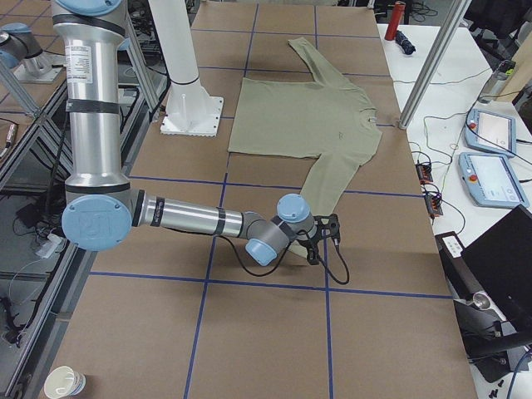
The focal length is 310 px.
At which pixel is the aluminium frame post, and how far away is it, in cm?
(455, 15), 101.3 cm
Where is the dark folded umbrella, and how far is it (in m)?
(407, 47), 1.968 m
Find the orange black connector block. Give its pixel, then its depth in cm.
(425, 174), 137.5 cm
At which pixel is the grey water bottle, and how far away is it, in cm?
(503, 74), 157.1 cm
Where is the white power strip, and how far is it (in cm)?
(46, 251), 184.5 cm
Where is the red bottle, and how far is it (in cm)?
(397, 13), 193.3 cm
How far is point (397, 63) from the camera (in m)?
1.940
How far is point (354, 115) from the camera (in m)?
1.499
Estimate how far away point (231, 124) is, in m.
1.448
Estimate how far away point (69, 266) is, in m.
1.872
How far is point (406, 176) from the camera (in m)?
1.277
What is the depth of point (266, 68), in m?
1.722
